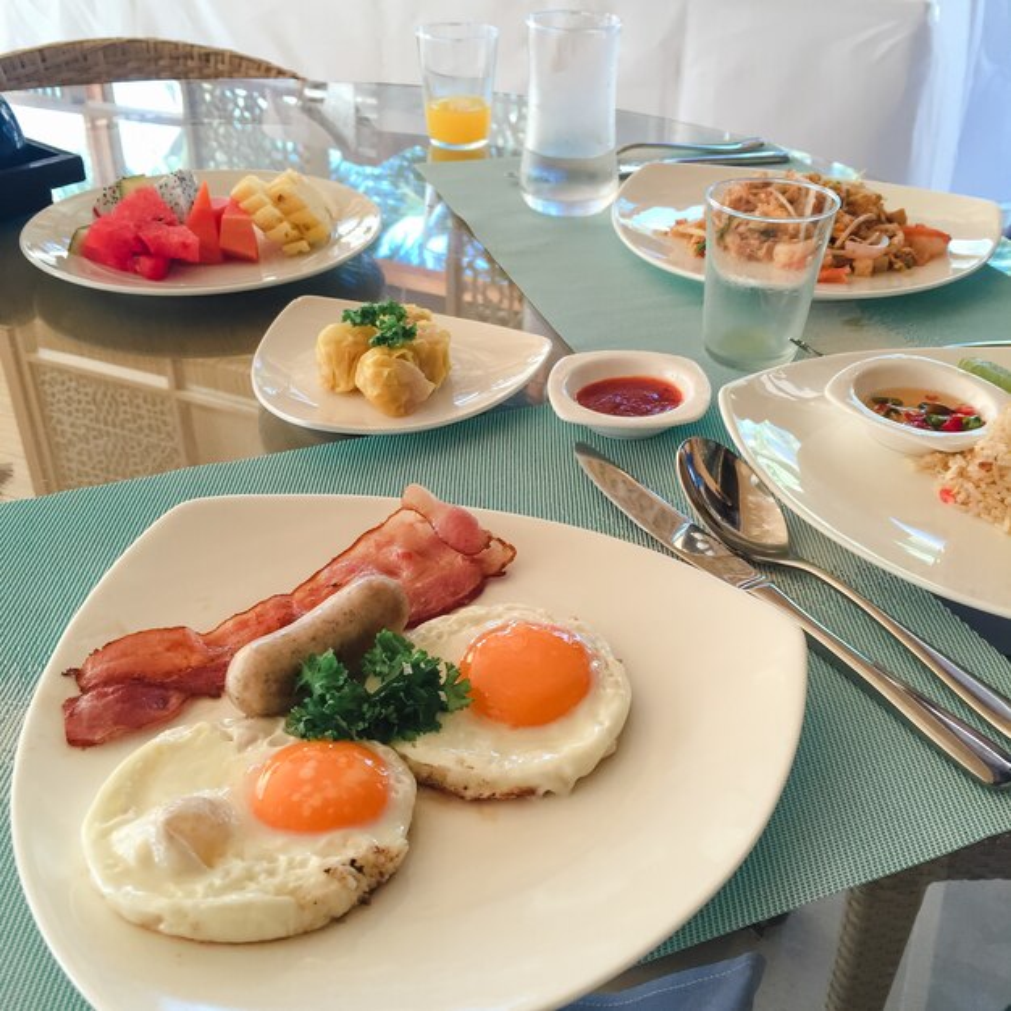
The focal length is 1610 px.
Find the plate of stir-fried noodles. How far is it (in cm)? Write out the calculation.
Location: (858, 238)
Edges: (612, 209), (994, 244)
Size in the image = sqrt((994 - 612)^2 + (244 - 209)^2) = 384 px
Actual size ≈ 23.1 cm
Depth = focal length * actual size / size in the image = 1610 * 23.1 / 384 = 96.9 cm
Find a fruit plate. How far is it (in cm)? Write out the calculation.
Location: (202, 276)
Edges: (25, 254), (377, 234)
Size in the image = sqrt((377 - 25)^2 + (254 - 234)^2) = 353 px
Actual size ≈ 20.5 cm
Depth = focal length * actual size / size in the image = 1610 * 20.5 / 353 = 93.5 cm
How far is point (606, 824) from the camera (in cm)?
60.7
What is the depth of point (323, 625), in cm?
63.2
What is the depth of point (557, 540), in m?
0.70
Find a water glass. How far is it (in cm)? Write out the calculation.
Location: (570, 112)
Edges: (567, 213), (575, 10)
Size in the image = sqrt((575 - 567)^2 + (213 - 10)^2) = 203 px
Actual size ≈ 12.7 cm
Depth = focal length * actual size / size in the image = 1610 * 12.7 / 203 = 100.7 cm
